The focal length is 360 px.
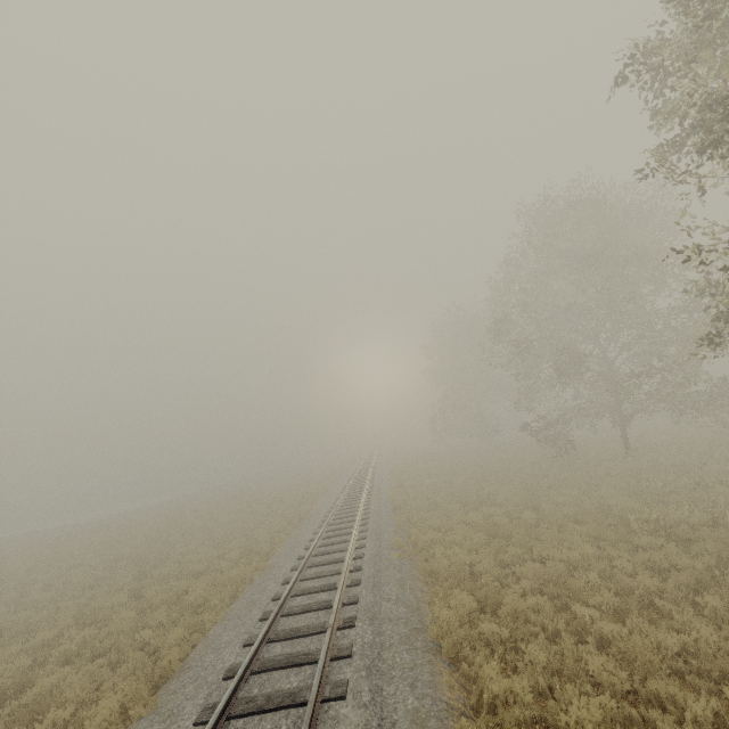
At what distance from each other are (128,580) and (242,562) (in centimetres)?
542

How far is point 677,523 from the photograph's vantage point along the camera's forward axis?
11.4 m

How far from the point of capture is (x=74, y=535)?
30.7 meters

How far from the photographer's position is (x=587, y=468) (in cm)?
2159

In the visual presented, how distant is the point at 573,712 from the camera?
5074mm

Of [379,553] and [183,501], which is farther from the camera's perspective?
[183,501]

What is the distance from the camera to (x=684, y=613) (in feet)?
22.6

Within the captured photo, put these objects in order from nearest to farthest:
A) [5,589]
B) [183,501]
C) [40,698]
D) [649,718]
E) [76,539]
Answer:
1. [649,718]
2. [40,698]
3. [5,589]
4. [76,539]
5. [183,501]

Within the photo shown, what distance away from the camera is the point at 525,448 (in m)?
34.4

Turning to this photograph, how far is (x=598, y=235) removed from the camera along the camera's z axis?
22.6 m

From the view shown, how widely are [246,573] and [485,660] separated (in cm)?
933

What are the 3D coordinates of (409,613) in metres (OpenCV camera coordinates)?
(1.05, 5.79, 8.48)

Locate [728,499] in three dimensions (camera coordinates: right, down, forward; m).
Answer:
(12.49, 4.63, 12.51)

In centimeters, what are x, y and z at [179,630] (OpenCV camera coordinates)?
(-475, 683, 936)

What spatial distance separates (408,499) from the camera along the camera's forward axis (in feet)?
70.3

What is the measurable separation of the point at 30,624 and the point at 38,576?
8573 mm

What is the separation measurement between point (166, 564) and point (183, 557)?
29.7 inches

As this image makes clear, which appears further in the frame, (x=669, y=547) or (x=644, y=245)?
(x=644, y=245)

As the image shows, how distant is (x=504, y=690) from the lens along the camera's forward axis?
5.76m

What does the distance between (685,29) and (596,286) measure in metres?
15.0

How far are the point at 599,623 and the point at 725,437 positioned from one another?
2283 centimetres

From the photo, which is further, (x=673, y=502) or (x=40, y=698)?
(x=673, y=502)

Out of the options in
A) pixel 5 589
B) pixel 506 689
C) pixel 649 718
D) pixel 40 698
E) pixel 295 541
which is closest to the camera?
pixel 649 718
